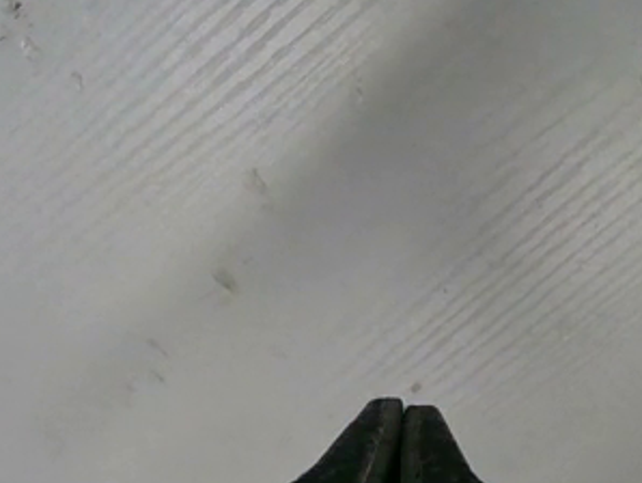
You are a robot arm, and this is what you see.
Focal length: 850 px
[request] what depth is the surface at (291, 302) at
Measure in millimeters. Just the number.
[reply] 242
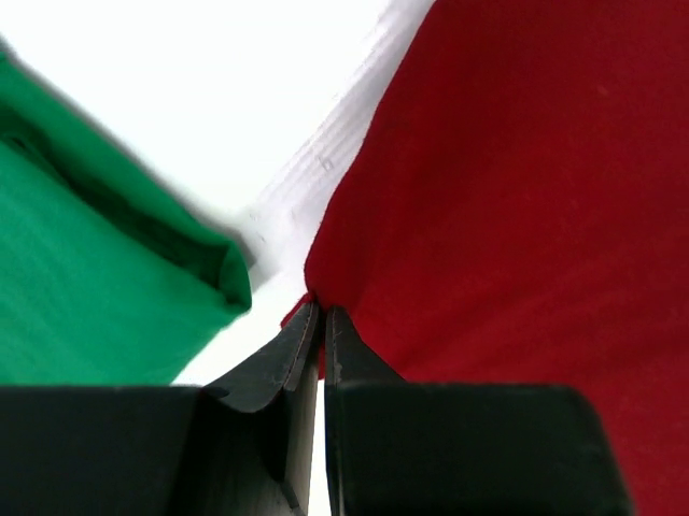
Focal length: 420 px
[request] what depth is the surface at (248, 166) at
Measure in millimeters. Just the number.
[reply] 190
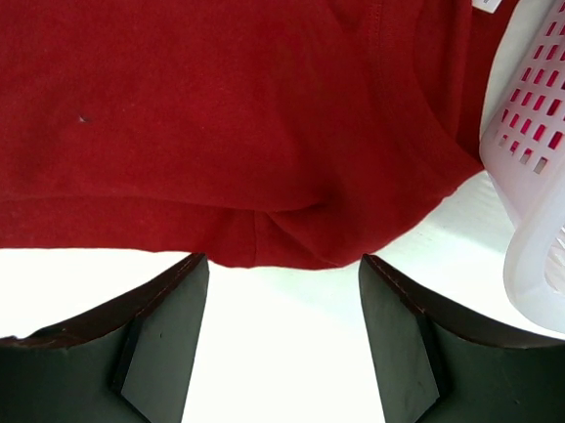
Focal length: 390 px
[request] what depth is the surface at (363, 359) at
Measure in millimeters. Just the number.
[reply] 298
